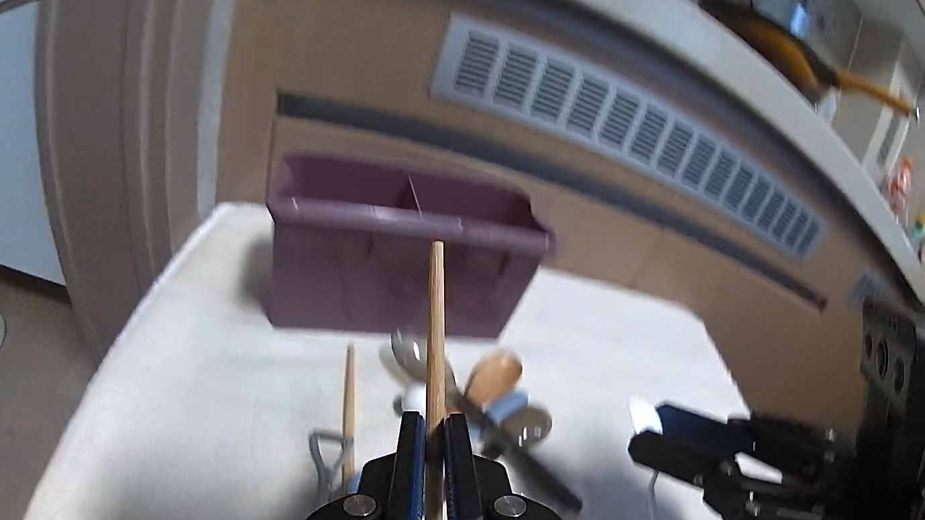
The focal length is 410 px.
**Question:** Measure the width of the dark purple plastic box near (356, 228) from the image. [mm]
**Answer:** 122 millimetres

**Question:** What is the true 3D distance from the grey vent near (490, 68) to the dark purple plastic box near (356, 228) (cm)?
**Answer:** 21.8 centimetres

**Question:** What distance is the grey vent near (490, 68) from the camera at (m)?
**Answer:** 0.325 metres

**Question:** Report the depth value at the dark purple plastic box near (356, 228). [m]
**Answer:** 0.235 metres

